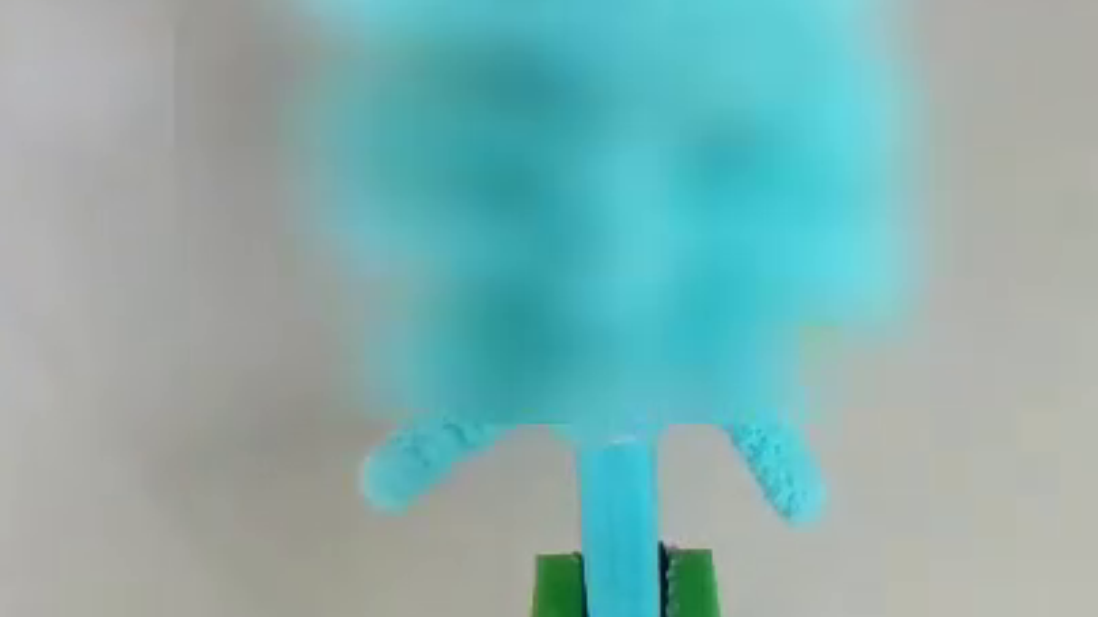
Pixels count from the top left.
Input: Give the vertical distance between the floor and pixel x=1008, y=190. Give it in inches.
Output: 0.0 inches
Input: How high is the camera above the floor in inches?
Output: 12.7 inches
